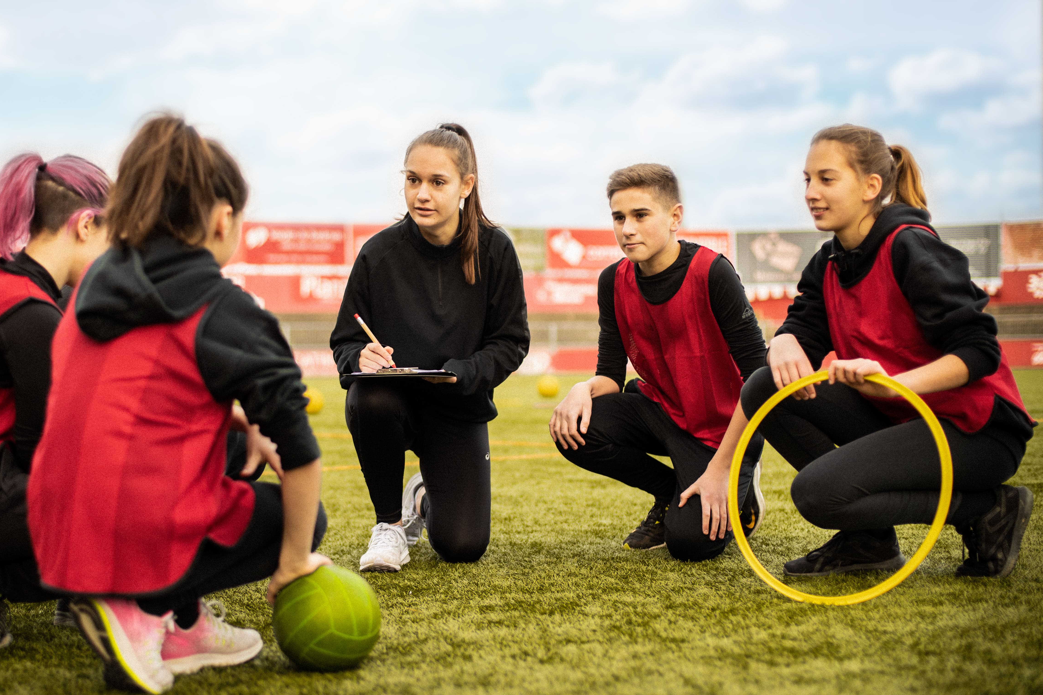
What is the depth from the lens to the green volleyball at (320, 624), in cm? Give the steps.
Edges: (272, 618), (381, 617)
Actual span across the view ≈ 23.8 cm
Apparent span = sqrt((381 - 272)^2 + (618 - 617)^2) = 109 px
Focal length ≈ 930 px
Depth = focal length * actual span / apparent span = 930 * 23.8 / 109 = 203.1 cm
